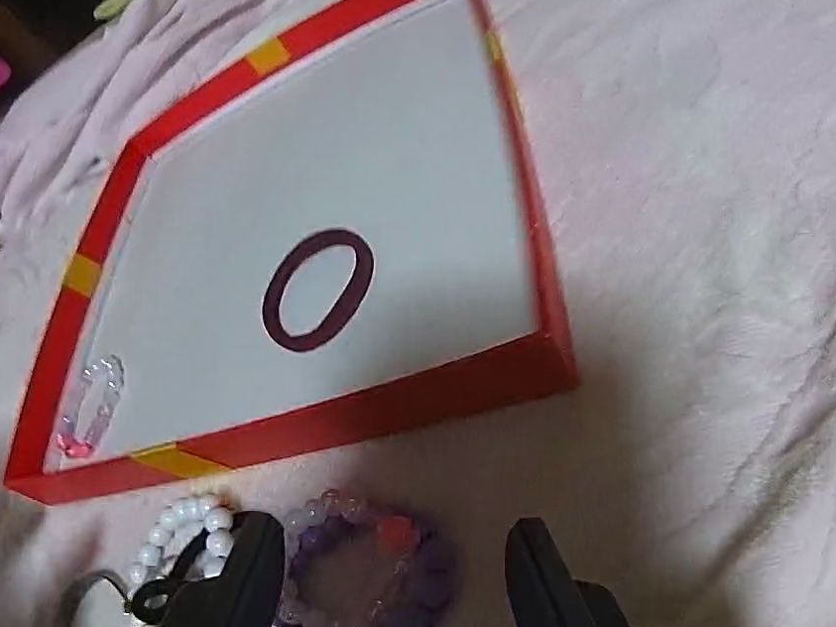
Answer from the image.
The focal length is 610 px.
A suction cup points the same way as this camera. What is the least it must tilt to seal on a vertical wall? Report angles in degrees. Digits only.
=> 47
